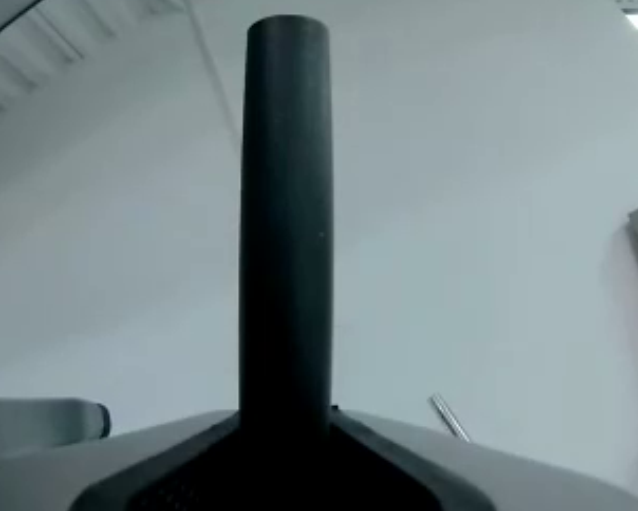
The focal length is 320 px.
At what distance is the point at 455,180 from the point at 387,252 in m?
0.302

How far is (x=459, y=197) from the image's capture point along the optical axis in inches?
34.78

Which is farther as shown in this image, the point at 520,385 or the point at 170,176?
the point at 170,176

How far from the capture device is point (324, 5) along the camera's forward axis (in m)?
1.059

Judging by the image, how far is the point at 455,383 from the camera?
78.9 centimetres

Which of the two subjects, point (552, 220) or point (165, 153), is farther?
point (165, 153)

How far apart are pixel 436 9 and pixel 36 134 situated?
5.757 feet

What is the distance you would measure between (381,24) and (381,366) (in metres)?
1.172

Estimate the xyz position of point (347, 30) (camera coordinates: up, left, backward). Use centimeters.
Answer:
(82.7, -11.8, -102.3)

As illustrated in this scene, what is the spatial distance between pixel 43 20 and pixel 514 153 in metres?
1.876

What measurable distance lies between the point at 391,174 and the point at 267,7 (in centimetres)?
88.6

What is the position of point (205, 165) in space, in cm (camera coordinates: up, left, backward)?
(28.4, 35.5, -94.1)

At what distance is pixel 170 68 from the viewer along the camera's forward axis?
1.034m

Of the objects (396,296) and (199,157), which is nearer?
(396,296)

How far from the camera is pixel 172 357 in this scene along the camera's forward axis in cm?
83.3

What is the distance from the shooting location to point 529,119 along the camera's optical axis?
92.3cm

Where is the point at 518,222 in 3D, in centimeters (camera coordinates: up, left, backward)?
(9.2, -58.8, -86.1)

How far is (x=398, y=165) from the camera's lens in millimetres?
910

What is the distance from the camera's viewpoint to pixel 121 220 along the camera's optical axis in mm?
923

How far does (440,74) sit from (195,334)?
3.744ft

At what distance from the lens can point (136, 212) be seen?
0.926m
